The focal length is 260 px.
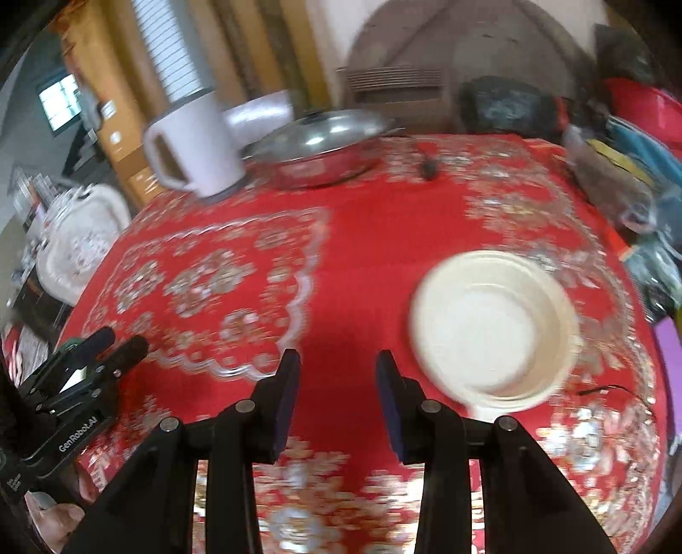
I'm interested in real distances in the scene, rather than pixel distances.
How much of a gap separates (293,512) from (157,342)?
0.283m

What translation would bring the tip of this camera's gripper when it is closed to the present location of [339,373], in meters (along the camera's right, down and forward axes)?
(0.001, 0.041, 0.103)

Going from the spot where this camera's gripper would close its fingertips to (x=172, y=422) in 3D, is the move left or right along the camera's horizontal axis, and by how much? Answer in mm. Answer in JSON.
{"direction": "left", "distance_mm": 54}

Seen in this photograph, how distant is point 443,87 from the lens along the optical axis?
0.660 meters

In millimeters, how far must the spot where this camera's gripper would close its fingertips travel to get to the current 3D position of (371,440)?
109

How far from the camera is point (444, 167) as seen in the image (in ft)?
1.343

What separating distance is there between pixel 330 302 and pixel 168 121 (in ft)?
1.538

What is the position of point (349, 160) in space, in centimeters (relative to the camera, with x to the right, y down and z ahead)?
(1.8, -20.5, 38.2)

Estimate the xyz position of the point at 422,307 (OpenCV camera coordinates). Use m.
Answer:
(0.067, 0.015, 0.201)

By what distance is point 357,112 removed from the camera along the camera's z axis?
43.6 cm

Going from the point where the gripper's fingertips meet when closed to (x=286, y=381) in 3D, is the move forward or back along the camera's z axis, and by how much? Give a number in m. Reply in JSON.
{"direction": "back", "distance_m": 0.034}

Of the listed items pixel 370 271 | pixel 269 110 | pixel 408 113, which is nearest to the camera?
pixel 370 271

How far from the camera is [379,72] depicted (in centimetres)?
65.7

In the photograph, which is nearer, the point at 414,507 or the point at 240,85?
the point at 414,507

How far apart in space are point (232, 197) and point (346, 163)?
0.880 ft

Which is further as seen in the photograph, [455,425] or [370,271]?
[370,271]

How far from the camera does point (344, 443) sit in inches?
7.56

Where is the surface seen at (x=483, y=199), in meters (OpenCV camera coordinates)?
(0.220, -0.135, 0.337)

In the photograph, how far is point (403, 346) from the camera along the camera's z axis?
0.235 m

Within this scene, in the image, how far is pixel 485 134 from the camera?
0.484m

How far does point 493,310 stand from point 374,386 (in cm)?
13.9

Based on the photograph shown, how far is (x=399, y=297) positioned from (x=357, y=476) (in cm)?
17.8

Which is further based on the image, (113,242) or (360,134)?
(113,242)

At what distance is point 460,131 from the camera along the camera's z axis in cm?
65.4

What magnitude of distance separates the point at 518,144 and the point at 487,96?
179 millimetres

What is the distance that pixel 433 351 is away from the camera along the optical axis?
179mm

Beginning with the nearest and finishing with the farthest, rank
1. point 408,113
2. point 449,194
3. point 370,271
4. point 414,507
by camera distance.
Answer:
point 414,507 → point 370,271 → point 449,194 → point 408,113
